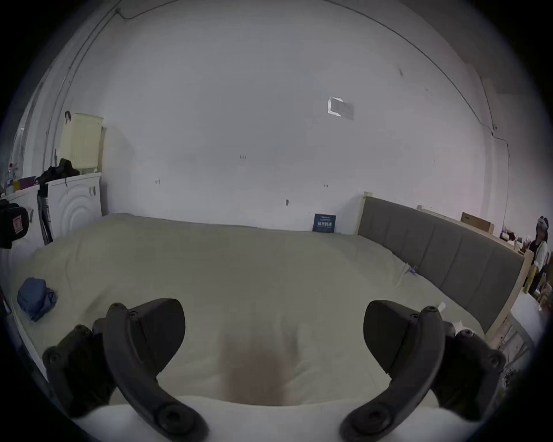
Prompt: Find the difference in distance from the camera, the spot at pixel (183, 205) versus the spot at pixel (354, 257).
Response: 31.8 cm farther.

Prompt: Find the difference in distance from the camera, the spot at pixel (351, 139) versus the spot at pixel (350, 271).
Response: 45.0 cm farther.

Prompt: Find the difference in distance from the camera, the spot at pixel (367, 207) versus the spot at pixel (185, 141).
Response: 15.8 cm farther.

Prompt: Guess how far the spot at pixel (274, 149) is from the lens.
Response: Looks like 104.6 cm.

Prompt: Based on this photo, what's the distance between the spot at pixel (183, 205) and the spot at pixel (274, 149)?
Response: It's about 76.0 cm.

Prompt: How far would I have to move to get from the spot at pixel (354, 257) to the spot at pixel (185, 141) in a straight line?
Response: 128.2 cm

